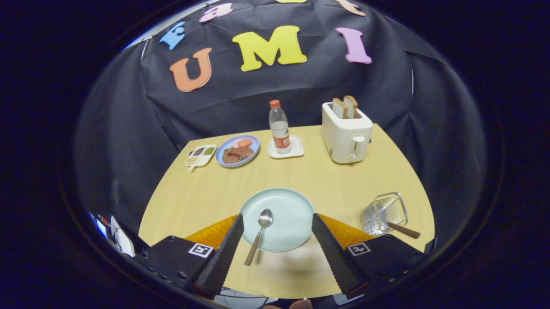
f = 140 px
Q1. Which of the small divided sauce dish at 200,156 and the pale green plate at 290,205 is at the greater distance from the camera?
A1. the small divided sauce dish

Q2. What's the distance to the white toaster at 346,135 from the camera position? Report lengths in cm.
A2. 36.4 cm

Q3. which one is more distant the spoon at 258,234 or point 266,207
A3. point 266,207

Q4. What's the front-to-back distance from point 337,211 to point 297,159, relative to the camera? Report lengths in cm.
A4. 19.7 cm

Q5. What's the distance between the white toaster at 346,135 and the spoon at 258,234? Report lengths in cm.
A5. 38.7 cm

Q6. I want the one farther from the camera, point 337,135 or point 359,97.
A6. point 359,97

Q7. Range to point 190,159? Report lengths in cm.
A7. 59.1 cm

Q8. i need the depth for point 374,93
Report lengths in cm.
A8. 58.3 cm

